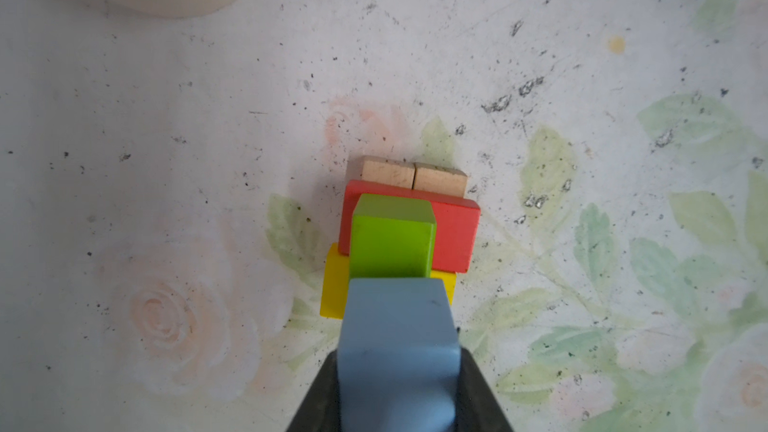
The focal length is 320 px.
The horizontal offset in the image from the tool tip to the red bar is three centimetres to the right.
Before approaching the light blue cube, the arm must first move zero centimetres to the right and two centimetres up.
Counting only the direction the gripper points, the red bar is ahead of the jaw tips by six centimetres.
